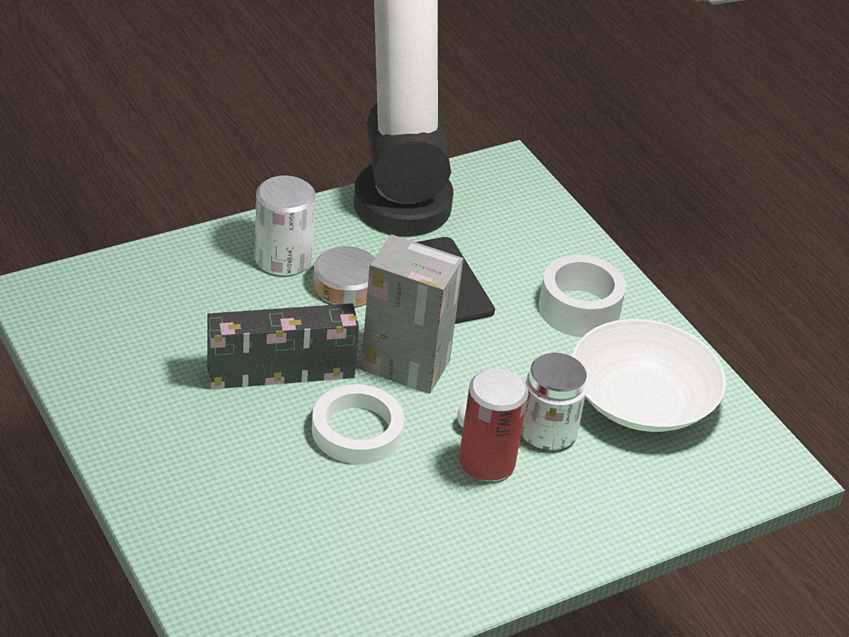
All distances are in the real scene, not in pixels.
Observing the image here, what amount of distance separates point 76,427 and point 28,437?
95.1 cm

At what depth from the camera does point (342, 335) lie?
2.077 m

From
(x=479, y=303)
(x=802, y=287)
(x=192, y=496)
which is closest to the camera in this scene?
(x=192, y=496)

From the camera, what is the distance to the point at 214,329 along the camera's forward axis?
204.5cm

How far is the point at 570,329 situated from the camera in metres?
2.214

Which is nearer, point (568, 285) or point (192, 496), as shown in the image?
point (192, 496)

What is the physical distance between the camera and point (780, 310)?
3.353 m

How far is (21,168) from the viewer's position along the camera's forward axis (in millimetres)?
3474

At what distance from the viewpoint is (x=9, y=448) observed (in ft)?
9.579

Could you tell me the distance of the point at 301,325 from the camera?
206.3 cm

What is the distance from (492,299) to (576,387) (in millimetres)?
286

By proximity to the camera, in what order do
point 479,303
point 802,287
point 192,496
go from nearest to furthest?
point 192,496 < point 479,303 < point 802,287

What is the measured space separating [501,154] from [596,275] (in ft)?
1.014

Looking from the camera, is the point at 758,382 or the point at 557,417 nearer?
the point at 557,417

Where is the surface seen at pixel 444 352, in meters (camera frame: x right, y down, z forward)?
(0.024, 0.041, 2.122)

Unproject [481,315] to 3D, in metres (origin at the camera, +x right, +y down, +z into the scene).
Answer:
(0.071, -0.004, 2.224)

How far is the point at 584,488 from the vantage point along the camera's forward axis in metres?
2.026

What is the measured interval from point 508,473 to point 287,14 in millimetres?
2168

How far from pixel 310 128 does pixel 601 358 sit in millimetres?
1619

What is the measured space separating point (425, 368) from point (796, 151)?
1.872 metres

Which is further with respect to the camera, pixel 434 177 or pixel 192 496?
pixel 434 177

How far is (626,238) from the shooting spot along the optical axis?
3476 millimetres

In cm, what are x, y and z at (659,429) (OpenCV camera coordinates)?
(27.3, 12.8, 205.4)
